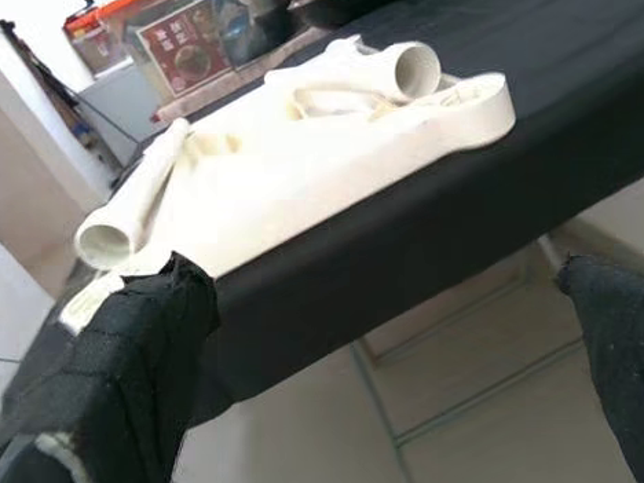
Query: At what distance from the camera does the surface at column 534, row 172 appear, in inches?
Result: 17.1 inches
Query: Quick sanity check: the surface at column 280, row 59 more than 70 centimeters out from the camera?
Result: yes
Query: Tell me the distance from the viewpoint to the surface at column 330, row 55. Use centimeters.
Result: 80.9 centimeters
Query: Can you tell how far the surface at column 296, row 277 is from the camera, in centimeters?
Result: 44.1 centimeters
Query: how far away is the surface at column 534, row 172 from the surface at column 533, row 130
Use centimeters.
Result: 3.4 centimeters
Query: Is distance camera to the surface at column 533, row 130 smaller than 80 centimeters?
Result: yes
